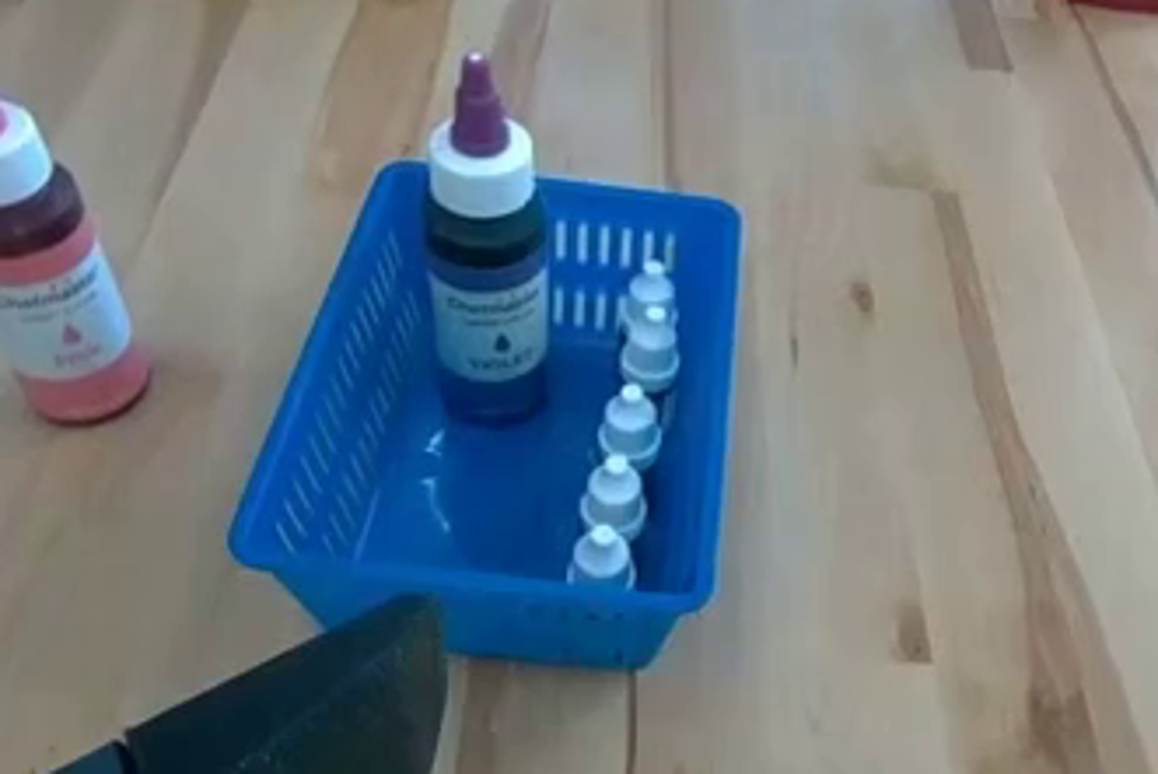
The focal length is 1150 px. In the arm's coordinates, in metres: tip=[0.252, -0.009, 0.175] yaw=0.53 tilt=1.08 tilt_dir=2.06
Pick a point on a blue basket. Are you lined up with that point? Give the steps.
Blue basket: pixel (404, 502)
Where the gripper would land if it went straight down: below the image
Offset right in the image ≈ -0.099 m
Offset up in the image ≈ 0.159 m
Image right, in the arm's axes = (cos(yaw), sin(yaw)) = (cos(0.53), sin(0.53)) = (0.863, 0.506)
Image up, in the arm's axes = (-sin(yaw), cos(yaw)) = (-0.506, 0.863)
Move = offset right × image right + offset up × image up = -0.099 × (0.863, 0.506) + 0.159 × (-0.506, 0.863) = (-0.166, 0.087) m
New position = tip + move = (0.252, -0.009) + (-0.166, 0.087) = (0.086, 0.078) m
Length of the move = √((-0.166)² + 0.087²) = 0.187 m
Lined up (within 0.02 m)? 0.187 ≥ 0.02, so no
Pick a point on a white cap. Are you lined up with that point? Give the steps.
White cap: pixel (613, 506)
Where the gripper would land if it went straight down: below the image
Offset right in the image ≈ -0.034 m
Offset up in the image ≈ 0.131 m
Image right, in the arm's axes = (cos(yaw), sin(yaw)) = (cos(0.53), sin(0.53)) = (0.863, 0.506)
Image up, in the arm's axes = (-sin(yaw), cos(yaw)) = (-0.506, 0.863)
Move = offset right × image right + offset up × image up = -0.034 × (0.863, 0.506) + 0.131 × (-0.506, 0.863) = (-0.096, 0.096) m
New position = tip + move = (0.252, -0.009) + (-0.096, 0.096) = (0.156, 0.087) m
Length of the move = √((-0.096)² + 0.096²) = 0.136 m
Lined up (within 0.02 m)? 0.136 ≥ 0.02, so no
